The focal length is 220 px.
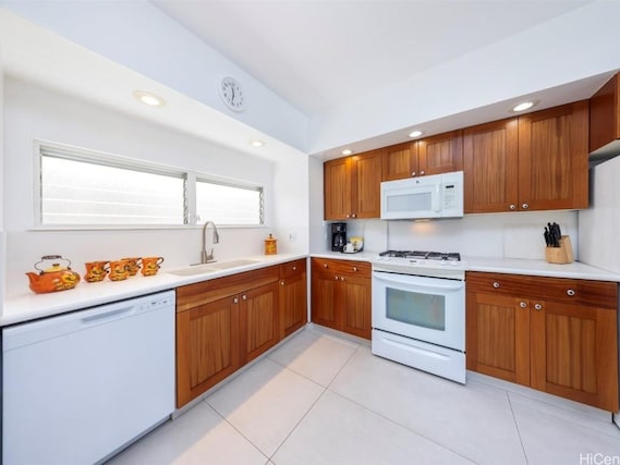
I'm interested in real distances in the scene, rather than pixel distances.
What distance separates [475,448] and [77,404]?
2063 millimetres

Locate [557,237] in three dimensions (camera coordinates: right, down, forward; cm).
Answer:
(196, 4, 168)

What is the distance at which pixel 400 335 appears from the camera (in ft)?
6.52

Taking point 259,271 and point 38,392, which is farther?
point 259,271

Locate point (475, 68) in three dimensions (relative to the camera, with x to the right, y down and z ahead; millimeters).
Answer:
(1285, -1269, 1667)

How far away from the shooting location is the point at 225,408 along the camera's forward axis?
1583mm

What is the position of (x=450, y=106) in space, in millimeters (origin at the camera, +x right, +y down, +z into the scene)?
(1149, -1026, 1766)

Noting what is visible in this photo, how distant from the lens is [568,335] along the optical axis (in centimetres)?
138

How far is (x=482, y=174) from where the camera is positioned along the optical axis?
189cm

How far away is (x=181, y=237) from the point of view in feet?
7.02

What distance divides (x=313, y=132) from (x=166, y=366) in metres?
2.53

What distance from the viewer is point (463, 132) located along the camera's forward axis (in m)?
1.97

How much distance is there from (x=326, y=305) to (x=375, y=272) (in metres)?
0.76

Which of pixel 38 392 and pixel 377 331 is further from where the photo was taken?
pixel 377 331

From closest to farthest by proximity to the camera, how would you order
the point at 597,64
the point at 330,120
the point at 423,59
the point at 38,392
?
the point at 38,392
the point at 597,64
the point at 423,59
the point at 330,120

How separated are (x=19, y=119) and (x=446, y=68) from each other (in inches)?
116

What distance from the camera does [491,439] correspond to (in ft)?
4.11

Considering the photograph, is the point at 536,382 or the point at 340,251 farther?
the point at 340,251

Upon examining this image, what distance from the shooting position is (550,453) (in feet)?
3.78

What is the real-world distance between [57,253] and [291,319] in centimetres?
189

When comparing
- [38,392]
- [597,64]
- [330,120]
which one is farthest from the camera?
[330,120]

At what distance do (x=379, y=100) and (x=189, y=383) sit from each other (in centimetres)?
281

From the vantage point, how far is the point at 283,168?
9.72 feet
